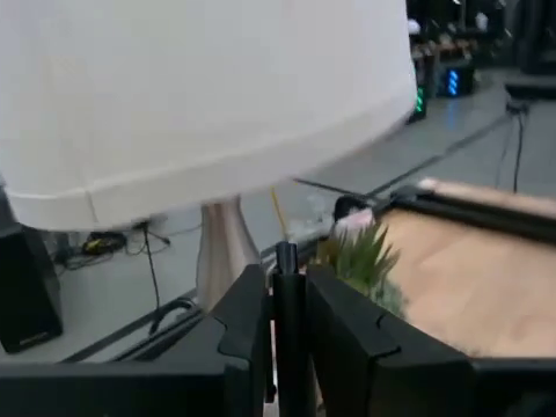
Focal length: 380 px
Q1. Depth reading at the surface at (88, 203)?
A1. About 137 mm from the camera.

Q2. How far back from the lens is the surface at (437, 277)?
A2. Maybe 527 mm.

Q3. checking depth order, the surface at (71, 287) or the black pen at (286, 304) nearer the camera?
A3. Looks like the black pen at (286, 304).

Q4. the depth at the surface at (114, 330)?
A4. It's about 1870 mm away.

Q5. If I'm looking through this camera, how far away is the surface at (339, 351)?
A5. 74 mm or so.

